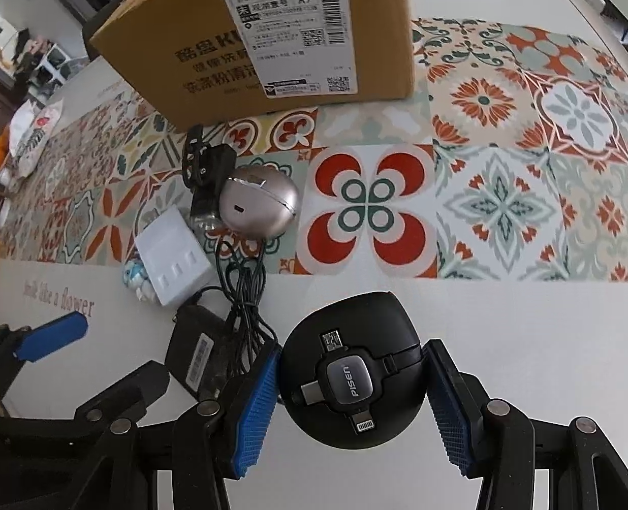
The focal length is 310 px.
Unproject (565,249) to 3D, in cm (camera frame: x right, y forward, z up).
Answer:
(16.0, 15.4, 0.6)

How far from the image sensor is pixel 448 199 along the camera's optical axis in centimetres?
18.8

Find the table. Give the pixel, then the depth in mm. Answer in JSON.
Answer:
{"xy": [526, 325], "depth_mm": 151}

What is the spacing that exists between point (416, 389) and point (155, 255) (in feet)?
0.685

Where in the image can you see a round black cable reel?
(351, 378)

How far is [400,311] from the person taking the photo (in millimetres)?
104

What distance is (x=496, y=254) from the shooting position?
168mm

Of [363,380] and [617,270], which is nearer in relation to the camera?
[363,380]

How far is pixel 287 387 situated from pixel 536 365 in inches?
5.77

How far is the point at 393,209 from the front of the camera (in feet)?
0.648

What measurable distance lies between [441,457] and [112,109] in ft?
1.948

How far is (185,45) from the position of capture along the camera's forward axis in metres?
0.173

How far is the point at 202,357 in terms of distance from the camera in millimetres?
173

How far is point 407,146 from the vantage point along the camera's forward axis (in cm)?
20.8

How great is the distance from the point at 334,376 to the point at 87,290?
313 millimetres

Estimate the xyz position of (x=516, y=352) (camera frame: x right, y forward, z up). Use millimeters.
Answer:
(117, 148, -57)

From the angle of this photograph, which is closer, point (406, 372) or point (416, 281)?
point (406, 372)

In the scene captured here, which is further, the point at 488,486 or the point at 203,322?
the point at 203,322

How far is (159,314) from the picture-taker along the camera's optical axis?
0.231 metres
